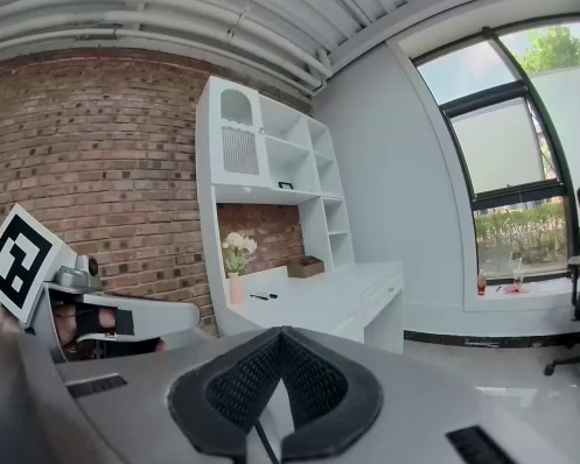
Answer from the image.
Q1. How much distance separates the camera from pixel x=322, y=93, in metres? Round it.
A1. 1.80 m.

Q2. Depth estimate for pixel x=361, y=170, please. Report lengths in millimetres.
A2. 1552 mm.

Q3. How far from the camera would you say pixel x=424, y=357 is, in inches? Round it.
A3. 38 in.

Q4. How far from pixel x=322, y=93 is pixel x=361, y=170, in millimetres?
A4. 1131 mm.

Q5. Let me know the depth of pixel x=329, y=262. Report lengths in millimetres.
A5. 1145 mm.

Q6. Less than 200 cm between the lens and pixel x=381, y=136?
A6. Yes.

